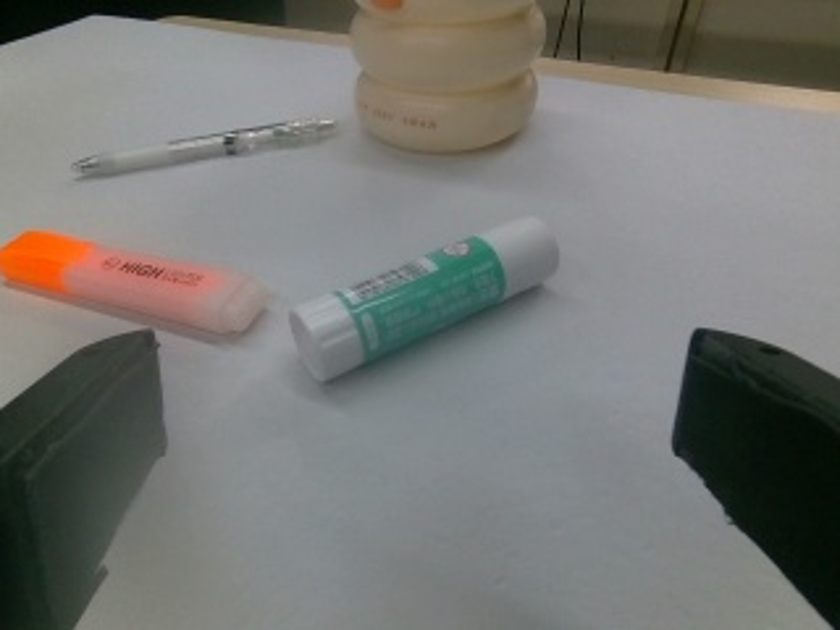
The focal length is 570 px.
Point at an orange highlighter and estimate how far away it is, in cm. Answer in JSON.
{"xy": [192, 295], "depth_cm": 20.2}
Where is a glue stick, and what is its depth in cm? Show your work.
Position in the image: (353, 324)
Opposite edges: (413, 264), (440, 326)
Size in pixels = sqrt((440 - 413)**2 + (326 - 264)**2) = 68 px
Real size ~ 2.2 cm
Depth = focal length * real size / size in pixels = 570 * 2.2 / 68 = 18.4 cm
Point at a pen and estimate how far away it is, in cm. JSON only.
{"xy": [295, 132], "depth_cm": 32.2}
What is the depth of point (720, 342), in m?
0.08
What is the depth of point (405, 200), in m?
0.27
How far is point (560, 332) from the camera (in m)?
0.20
